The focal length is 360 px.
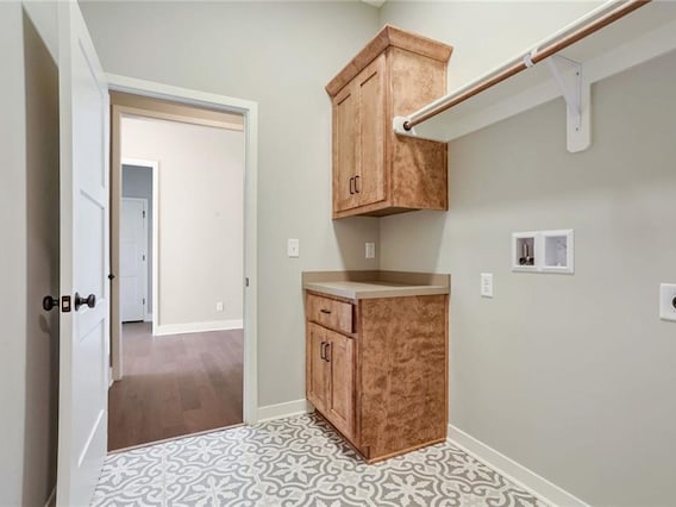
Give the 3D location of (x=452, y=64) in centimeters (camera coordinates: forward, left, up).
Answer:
(203, -66, 107)

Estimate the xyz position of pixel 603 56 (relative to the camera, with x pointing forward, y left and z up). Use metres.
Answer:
(1.28, -0.96, 0.71)

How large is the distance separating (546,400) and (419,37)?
6.19 feet

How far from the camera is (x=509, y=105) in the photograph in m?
1.65

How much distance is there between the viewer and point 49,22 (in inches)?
58.1

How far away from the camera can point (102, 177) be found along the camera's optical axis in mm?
1844

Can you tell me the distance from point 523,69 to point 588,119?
12.5 inches

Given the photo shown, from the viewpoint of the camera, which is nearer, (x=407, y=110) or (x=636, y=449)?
(x=636, y=449)

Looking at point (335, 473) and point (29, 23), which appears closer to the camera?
point (29, 23)

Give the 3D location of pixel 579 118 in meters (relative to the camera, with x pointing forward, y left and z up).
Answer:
(1.36, -0.93, 0.52)

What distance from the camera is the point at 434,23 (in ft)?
7.11

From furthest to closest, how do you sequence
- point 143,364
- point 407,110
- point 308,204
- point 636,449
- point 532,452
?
point 143,364, point 308,204, point 407,110, point 532,452, point 636,449

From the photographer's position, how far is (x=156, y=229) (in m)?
4.83

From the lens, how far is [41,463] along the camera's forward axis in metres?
1.38

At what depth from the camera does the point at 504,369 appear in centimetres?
171

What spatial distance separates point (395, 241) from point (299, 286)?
0.73 metres

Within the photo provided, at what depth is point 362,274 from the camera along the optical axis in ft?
8.60

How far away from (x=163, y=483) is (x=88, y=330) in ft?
2.67

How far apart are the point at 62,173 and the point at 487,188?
1.77 metres

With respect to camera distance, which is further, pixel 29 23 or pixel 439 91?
pixel 439 91

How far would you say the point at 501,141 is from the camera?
1720mm

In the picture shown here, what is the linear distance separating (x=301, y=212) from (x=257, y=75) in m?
0.92

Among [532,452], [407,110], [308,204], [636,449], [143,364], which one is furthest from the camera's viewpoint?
[143,364]
